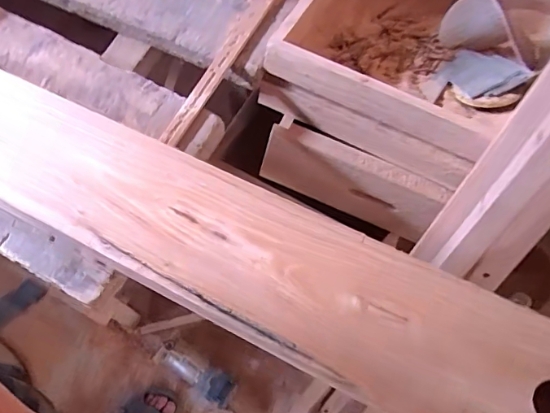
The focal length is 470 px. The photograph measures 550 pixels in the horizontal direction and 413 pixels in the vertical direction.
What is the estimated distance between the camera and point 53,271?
54.3 centimetres

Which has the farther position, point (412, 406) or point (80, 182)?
point (80, 182)

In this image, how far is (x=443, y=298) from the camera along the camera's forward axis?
457 millimetres

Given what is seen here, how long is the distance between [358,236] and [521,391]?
0.193 metres

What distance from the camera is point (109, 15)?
72.6cm

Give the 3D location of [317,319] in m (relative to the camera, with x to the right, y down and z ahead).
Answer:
(0.039, 0.107, 0.444)

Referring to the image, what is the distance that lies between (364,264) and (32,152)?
0.379 metres

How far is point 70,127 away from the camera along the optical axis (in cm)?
52.2

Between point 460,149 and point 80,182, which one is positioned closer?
point 80,182

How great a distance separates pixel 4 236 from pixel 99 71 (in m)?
0.267

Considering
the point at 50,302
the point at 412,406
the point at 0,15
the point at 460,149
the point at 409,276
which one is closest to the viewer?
the point at 412,406

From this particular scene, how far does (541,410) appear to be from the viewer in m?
0.432

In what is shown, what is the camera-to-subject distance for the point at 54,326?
1.172 metres

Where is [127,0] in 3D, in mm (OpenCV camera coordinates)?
(-233, -321, 740)

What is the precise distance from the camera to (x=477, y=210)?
556 millimetres

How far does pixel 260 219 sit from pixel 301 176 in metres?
0.301

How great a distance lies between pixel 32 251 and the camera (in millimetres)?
551

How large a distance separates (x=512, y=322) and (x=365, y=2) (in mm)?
599

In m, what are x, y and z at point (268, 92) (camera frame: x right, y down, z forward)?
(-0.012, -0.169, 0.721)

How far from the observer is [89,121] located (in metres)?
0.527

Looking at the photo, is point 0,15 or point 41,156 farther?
point 0,15

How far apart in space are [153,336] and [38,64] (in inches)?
29.04

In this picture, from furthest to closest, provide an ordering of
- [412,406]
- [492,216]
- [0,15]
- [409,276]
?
[0,15]
[492,216]
[409,276]
[412,406]
